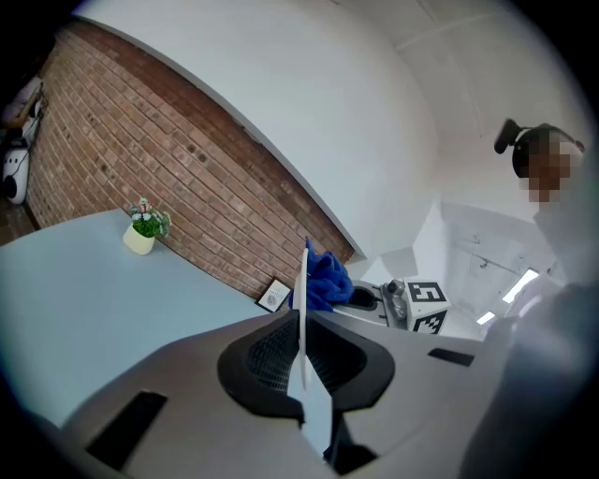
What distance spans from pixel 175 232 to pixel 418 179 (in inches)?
66.36

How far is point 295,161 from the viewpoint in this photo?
54.7 centimetres

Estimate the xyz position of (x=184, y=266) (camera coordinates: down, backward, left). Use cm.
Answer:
(11.8, -55.9, 54.8)

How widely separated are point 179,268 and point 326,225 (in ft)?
2.68

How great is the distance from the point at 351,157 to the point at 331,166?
136 mm

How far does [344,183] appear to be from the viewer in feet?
2.18

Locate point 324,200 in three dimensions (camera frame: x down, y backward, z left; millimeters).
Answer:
(-196, -652, -116)

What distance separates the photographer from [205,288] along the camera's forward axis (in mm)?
564

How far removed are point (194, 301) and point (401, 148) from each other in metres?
1.46

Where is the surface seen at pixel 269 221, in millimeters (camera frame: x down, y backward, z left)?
(-106, -721, 161)

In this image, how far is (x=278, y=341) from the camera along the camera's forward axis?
0.251 feet

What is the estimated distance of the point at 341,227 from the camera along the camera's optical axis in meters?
0.79

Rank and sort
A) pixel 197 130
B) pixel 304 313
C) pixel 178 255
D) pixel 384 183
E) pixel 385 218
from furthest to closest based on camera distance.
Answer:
pixel 385 218
pixel 384 183
pixel 178 255
pixel 197 130
pixel 304 313

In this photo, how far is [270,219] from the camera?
0.72 metres

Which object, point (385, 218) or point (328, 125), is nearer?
point (328, 125)

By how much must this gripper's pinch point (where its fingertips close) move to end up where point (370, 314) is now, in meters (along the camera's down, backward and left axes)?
(0.052, -0.067, -0.093)

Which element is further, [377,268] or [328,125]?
[377,268]

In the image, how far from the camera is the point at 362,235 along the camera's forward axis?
2.680 ft

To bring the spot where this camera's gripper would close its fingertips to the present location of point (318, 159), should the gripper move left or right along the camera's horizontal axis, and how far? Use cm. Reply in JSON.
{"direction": "right", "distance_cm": 7.6}

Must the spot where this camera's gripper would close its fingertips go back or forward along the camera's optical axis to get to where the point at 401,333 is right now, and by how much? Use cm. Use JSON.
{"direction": "back", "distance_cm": 5.2}

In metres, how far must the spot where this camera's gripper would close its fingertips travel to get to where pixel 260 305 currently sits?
0.78

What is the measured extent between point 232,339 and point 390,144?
1114mm

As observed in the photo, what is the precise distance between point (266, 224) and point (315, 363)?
687 mm

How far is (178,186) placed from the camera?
1.644 feet

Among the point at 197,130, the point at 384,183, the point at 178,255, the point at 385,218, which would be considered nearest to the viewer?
the point at 197,130

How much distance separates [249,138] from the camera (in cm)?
56.1
